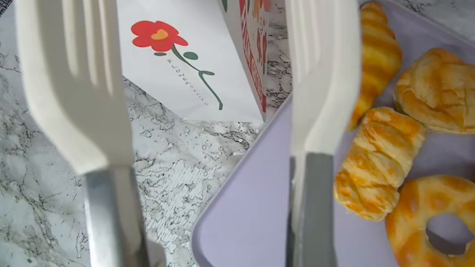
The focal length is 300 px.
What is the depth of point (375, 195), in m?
0.290
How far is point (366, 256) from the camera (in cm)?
31.4
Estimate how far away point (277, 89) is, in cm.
39.0
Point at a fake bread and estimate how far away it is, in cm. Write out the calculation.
Location: (443, 92)
Opposite edges: (429, 130), (466, 62)
Apparent size = √((466 − 429)² + (130 − 62)²) = 77 px
True size ≈ 7.4 cm
Depth = focal length × true size / apparent size = 300 × 7.4 / 77 = 28.8 cm
